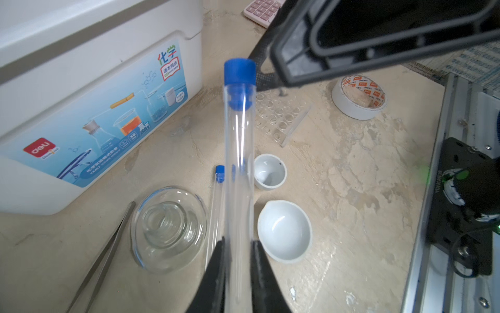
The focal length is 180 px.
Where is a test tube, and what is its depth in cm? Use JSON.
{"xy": [240, 91], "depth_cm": 8.0}
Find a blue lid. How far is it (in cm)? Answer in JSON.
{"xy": [240, 68], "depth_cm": 7.8}
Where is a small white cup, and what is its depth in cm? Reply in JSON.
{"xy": [283, 224], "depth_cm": 22.2}
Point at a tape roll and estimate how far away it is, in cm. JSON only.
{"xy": [351, 109], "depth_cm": 31.3}
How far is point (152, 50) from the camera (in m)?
0.187
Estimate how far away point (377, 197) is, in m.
0.260
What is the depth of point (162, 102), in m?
0.246
